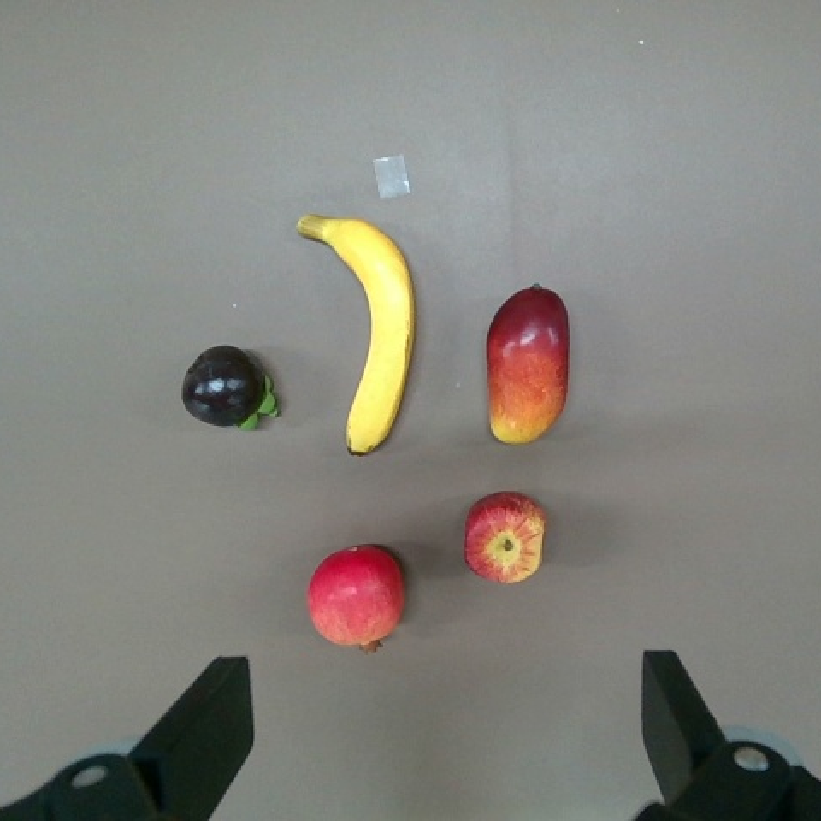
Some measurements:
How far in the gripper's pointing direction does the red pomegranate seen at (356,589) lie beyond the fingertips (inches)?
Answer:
13.3 in
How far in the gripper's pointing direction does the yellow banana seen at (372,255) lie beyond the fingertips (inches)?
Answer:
13.6 in
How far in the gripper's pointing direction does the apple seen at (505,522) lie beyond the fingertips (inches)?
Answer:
13.7 in
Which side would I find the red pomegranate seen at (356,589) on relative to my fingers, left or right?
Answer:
left
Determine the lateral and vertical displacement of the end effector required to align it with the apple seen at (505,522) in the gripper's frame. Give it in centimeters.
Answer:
right: 1.9 cm / down: 4.9 cm
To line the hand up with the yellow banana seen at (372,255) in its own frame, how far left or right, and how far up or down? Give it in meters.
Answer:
left: 0.081 m / up: 0.154 m
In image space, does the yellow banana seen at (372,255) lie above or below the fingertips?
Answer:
above
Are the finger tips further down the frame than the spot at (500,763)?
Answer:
no
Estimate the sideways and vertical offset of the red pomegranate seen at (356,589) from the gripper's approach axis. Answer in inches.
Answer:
left: 3.7 in / down: 3.9 in
